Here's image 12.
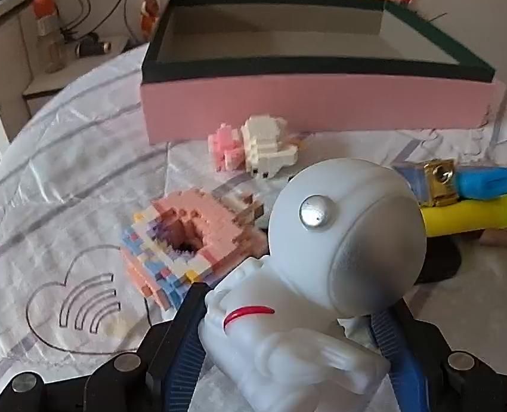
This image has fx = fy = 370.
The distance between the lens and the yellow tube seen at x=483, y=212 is 5 inches.
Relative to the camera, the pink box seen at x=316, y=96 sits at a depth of 10 inches.
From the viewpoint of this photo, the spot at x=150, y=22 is 44 inches away.
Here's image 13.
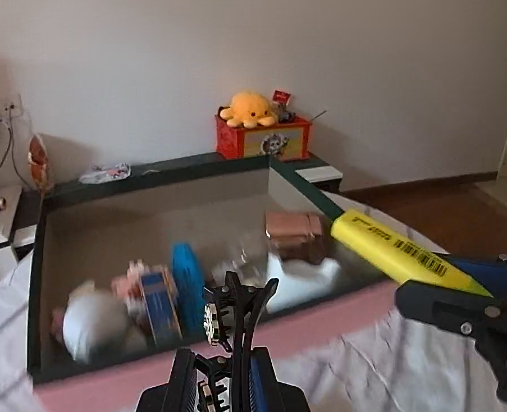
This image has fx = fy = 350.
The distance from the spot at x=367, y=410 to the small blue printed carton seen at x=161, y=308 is 6 inches.
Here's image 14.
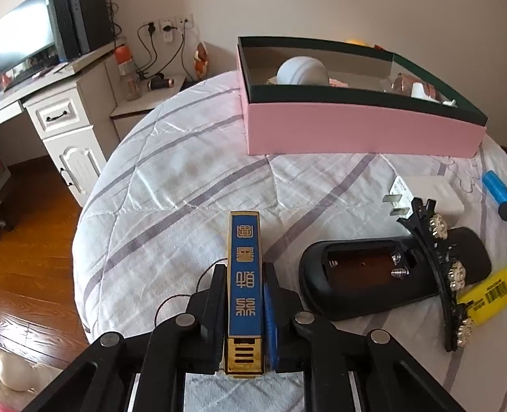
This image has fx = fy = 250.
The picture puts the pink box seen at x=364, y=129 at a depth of 7 inches.
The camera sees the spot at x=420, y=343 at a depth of 4 inches.
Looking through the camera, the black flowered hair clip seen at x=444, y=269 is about 4 inches away.
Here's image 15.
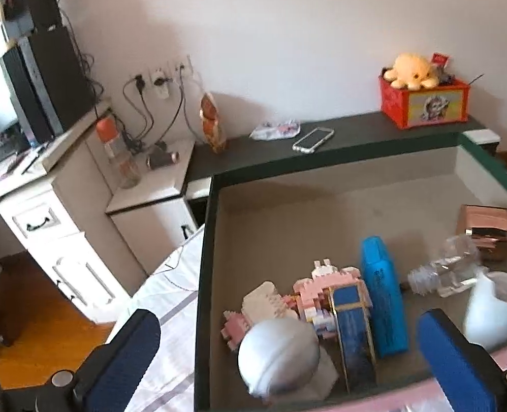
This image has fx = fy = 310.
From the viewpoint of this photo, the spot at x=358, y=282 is 8 inches away.
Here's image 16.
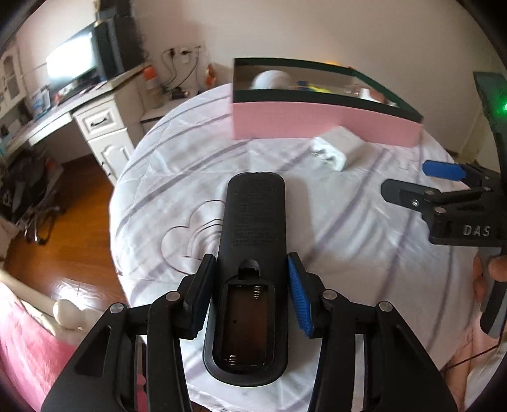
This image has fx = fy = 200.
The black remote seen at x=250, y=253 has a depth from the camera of 4 inches.
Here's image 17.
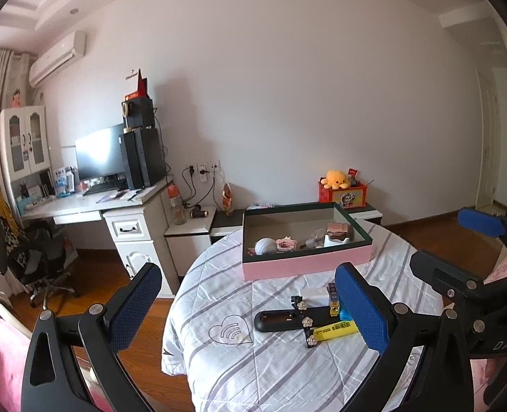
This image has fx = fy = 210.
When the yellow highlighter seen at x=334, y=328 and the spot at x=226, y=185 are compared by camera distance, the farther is the spot at x=226, y=185.
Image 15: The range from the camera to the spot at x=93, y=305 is 42 inches.
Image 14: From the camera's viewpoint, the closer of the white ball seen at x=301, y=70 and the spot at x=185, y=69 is the white ball seen at x=301, y=70.
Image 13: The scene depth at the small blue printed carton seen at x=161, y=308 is 9 inches.
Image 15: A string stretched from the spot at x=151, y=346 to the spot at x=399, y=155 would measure 12 inches.
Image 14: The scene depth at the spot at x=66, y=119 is 28 inches.
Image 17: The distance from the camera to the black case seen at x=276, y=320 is 11 inches.
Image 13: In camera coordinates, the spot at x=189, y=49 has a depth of 47 inches.
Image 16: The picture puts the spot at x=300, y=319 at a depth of 3 inches.
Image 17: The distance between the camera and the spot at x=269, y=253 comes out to 16 inches.
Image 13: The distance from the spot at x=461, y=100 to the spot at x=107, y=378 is 99 inches.
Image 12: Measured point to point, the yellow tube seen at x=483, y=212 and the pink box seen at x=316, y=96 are 6 inches apart.
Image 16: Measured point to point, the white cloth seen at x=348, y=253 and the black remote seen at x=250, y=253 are 3 inches apart.
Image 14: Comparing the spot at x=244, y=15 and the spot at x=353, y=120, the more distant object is the spot at x=244, y=15.
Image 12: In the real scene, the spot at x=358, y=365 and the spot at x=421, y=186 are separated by 3 inches, point to point.
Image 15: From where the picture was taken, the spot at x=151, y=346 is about 4 inches away.
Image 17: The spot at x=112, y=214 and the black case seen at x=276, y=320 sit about 43 inches from each other.
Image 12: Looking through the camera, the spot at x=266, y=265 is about 4 inches away.
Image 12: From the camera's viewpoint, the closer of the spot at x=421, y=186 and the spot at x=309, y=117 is the spot at x=421, y=186.
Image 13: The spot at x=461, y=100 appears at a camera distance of 78 inches.
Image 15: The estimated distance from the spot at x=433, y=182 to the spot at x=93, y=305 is 47 inches.
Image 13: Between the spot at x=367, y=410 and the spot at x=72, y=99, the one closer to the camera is the spot at x=367, y=410.
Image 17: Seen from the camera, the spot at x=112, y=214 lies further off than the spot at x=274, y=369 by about 30 inches.
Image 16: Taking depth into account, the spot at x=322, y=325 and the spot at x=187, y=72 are 55 inches apart.
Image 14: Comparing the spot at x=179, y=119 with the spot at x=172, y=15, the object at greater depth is the spot at x=172, y=15.
